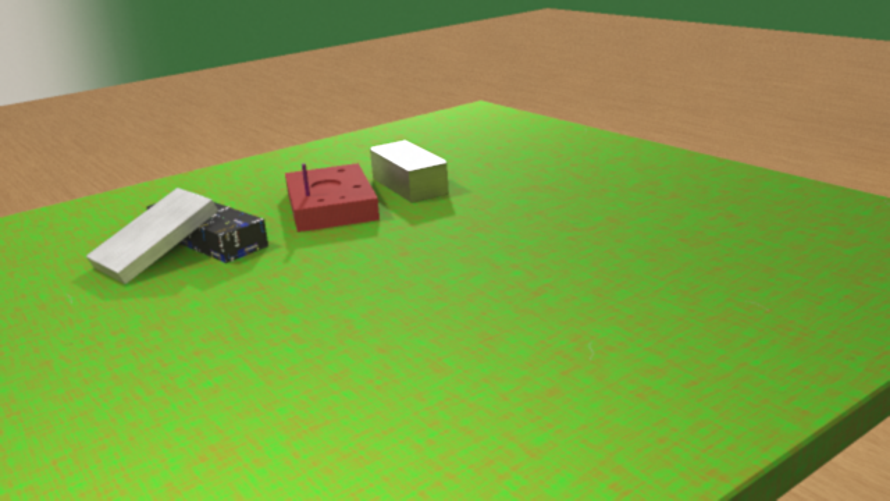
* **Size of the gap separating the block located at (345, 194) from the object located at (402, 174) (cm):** 1.7
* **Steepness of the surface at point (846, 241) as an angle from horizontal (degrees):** 0
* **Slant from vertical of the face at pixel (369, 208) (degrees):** 0
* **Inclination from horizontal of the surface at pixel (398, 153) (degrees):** 1
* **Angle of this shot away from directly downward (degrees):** 67
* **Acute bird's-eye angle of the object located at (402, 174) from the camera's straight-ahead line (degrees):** 26
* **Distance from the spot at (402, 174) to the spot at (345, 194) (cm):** 6.9
